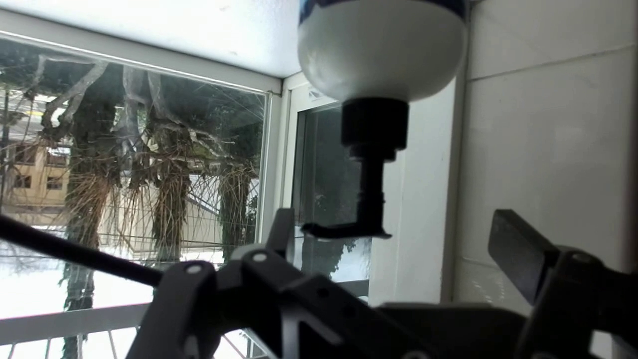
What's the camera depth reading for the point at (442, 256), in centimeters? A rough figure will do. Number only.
30
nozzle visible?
Yes.
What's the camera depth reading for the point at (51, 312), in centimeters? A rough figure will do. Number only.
36
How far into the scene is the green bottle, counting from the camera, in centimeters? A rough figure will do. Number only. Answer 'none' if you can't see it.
none
